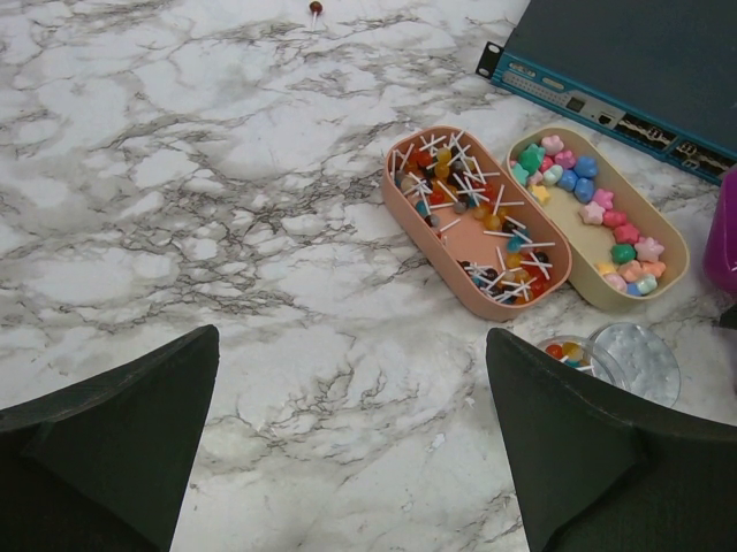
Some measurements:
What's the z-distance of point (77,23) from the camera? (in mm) 488 millimeters or so.
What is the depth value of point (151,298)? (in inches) I'd estimate 14.8 inches.
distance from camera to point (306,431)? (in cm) That's 34.7 centimeters.
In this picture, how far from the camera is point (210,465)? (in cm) The camera is 33.0 centimeters from point (210,465).
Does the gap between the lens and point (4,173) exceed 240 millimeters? Yes
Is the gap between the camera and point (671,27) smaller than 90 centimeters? Yes
